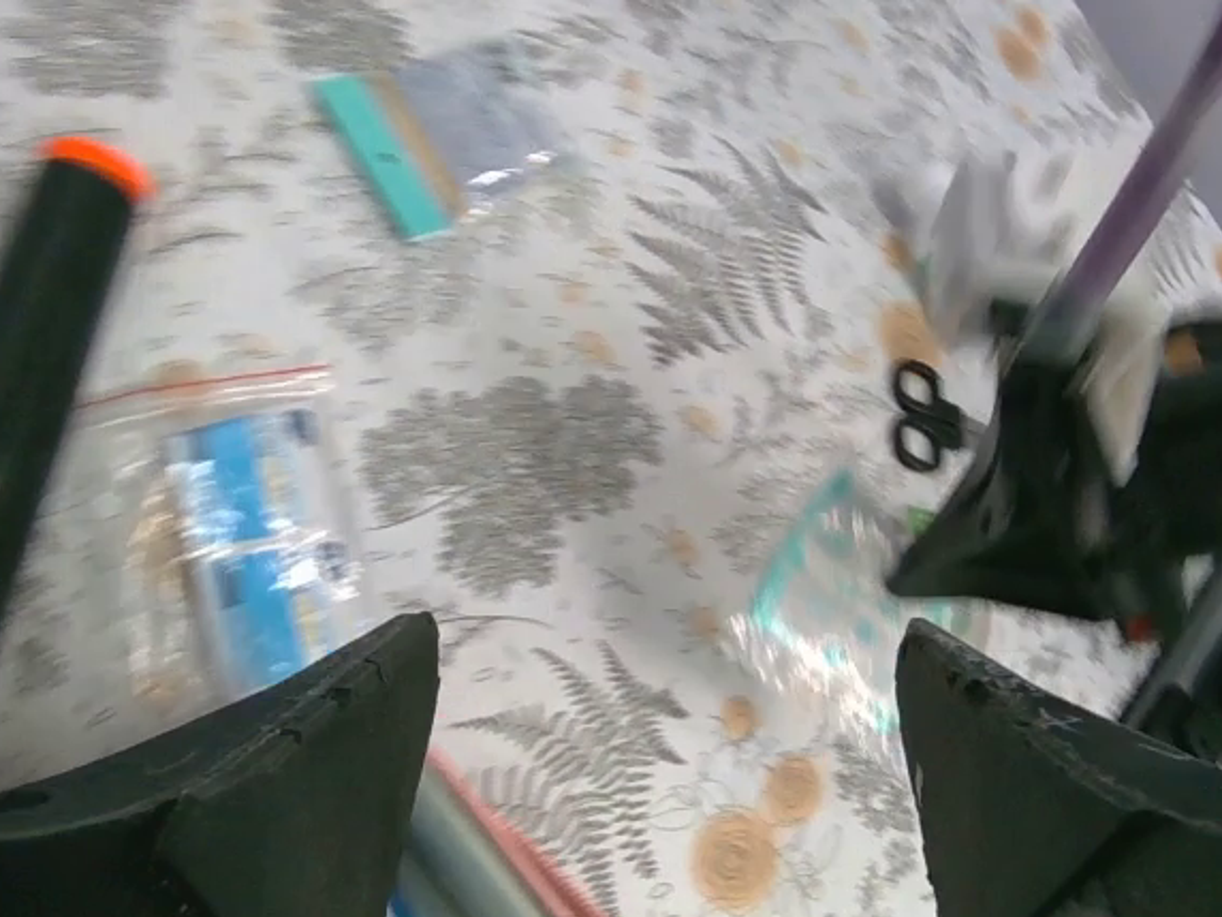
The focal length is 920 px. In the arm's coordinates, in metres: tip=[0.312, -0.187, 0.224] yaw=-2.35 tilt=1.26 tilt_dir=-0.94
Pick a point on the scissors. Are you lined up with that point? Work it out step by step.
Scissors: pixel (930, 426)
Where the gripper would land if it went straight down: (393, 753)
Error right in the image ≈ 0.263 m
Error up in the image ≈ 0.184 m
Image right, in the arm's axes = (cos(yaw), sin(yaw)) = (cos(-2.35), sin(-2.35)) = (-0.703, -0.711)
Image up, in the arm's axes = (-sin(yaw), cos(yaw)) = (0.711, -0.703)
Move = error right × image right + error up × image up = 0.263 × (-0.703, -0.711) + 0.184 × (0.711, -0.703) = (-0.054, -0.316) m
Goal = tip + move = (0.312, -0.187) + (-0.054, -0.316) = (0.258, -0.503) m
Distance to move = √((-0.054)² + (-0.316)²) = 0.321 m
Lined up (within 0.02 m)? 0.321 ≥ 0.02, so no
